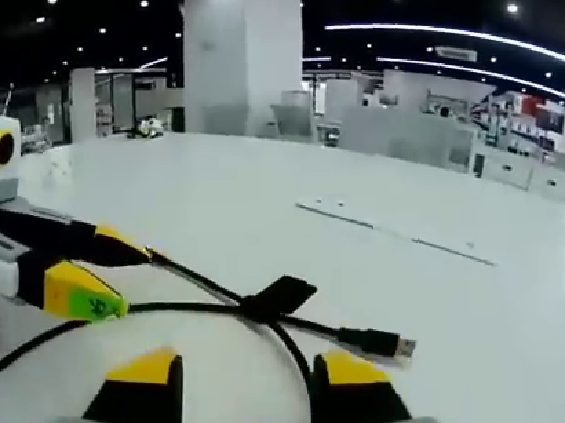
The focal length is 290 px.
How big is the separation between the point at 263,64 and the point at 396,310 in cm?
301.9

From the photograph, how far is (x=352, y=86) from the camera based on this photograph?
2.260 meters

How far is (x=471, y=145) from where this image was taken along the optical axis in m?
1.696

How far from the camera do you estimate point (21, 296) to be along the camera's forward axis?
0.338 feet

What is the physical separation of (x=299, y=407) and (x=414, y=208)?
39.4cm

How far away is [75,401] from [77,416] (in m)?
0.012

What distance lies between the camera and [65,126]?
209.66 inches

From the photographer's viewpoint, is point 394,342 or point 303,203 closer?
point 394,342

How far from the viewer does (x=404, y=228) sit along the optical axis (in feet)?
1.215

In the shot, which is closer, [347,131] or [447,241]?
[447,241]

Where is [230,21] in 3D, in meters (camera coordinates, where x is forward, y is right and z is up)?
(2.490, -0.466, 1.963)

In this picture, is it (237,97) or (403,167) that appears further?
(237,97)

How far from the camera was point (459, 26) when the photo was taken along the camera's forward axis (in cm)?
345.3

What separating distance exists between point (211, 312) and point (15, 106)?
7.425 meters

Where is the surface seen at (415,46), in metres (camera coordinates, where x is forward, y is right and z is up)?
(5.044, 2.973, 3.504)

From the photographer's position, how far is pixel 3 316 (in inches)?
5.81

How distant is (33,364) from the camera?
0.120 m
